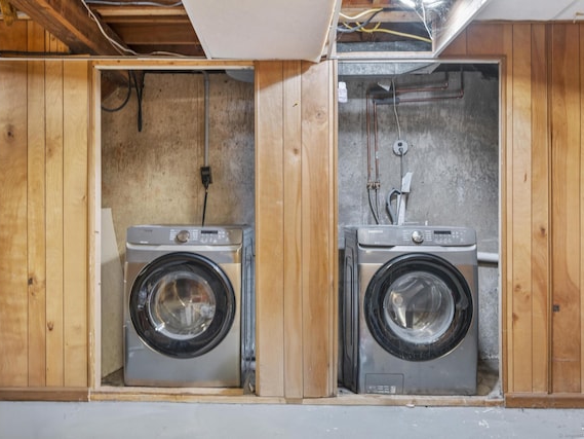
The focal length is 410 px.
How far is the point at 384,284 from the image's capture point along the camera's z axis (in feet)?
7.20

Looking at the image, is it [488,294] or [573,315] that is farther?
[488,294]

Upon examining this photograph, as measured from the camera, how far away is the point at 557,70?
2181 mm

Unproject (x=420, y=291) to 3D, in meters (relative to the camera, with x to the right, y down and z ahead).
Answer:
(0.70, 0.39, 2.27)

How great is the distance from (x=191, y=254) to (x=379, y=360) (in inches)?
45.2

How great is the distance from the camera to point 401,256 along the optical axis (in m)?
2.19

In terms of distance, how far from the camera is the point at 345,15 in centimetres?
216

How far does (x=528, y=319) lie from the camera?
2.17 meters

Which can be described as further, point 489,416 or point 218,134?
point 218,134

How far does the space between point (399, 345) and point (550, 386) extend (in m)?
0.80

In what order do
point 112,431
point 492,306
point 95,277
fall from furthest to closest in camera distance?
1. point 492,306
2. point 95,277
3. point 112,431

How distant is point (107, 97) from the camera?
280cm

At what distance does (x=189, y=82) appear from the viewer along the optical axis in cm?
293

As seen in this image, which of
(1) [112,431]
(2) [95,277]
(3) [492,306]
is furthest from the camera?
(3) [492,306]

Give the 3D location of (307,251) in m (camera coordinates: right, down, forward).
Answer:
(0.08, 0.17, 2.18)

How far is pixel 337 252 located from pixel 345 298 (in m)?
0.31

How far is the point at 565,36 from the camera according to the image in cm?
219

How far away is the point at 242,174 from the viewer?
295cm

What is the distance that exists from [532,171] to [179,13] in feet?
6.73

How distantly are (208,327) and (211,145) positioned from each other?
1318mm

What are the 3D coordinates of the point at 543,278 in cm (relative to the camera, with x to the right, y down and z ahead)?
(130, 30, 217)

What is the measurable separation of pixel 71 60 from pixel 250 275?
160cm

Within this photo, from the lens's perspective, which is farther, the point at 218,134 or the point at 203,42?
the point at 218,134
